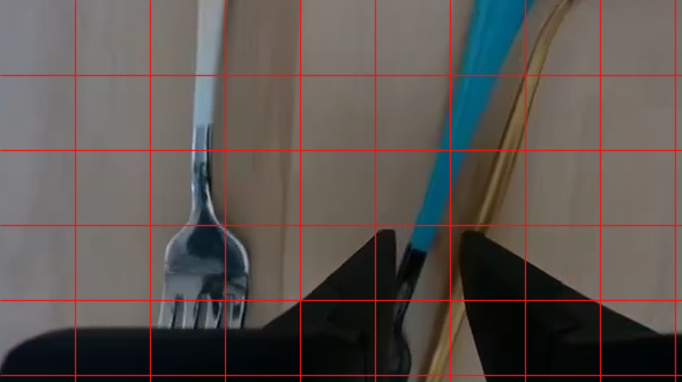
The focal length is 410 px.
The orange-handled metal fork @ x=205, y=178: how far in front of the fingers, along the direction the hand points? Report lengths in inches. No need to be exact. Still 1 in.
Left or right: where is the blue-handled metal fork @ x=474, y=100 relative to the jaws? Right.
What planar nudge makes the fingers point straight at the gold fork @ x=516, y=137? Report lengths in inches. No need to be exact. 1 in to the right and 1 in up should do it.
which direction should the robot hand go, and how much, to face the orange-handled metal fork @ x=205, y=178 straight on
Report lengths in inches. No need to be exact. Move 3 in to the left and 1 in up to align with the orange-handled metal fork @ x=205, y=178.
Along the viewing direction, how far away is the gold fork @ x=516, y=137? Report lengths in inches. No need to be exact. 5 in.
